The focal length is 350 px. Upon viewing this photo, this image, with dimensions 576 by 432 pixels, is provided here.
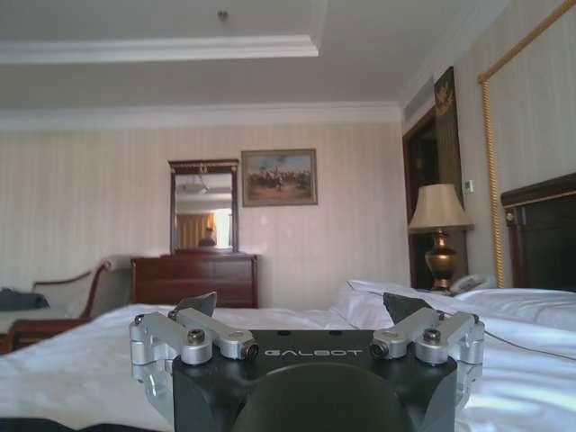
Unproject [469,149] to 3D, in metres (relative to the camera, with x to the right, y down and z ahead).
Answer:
(1.291, -0.474, 2.441)

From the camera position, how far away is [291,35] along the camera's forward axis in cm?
280.6

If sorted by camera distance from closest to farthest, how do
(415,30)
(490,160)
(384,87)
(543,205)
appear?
(543,205), (490,160), (415,30), (384,87)

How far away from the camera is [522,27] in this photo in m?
1.88

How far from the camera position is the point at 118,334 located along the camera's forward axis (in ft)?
3.78

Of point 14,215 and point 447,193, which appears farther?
point 14,215

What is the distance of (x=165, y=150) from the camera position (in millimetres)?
3760

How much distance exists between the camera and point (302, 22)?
8.686ft

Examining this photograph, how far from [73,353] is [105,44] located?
268.9cm

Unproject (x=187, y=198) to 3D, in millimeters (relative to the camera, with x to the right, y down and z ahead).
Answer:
(-1002, -202, 3674)

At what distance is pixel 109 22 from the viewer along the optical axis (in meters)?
2.57

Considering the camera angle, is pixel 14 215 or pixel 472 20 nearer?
pixel 472 20

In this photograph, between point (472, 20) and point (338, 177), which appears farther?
point (338, 177)

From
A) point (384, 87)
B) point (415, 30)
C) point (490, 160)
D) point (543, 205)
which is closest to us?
point (543, 205)

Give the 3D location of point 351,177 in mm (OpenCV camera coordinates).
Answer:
(716, -426, 3745)

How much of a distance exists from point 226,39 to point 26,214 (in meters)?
2.78

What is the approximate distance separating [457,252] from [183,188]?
2636 millimetres

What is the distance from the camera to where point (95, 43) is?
2788mm

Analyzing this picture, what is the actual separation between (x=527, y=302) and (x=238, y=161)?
290.2cm

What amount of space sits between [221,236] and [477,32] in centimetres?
273.1

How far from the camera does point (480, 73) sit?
2.28 metres

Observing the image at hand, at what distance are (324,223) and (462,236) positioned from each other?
4.720 feet

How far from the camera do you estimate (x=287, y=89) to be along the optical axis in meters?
3.46
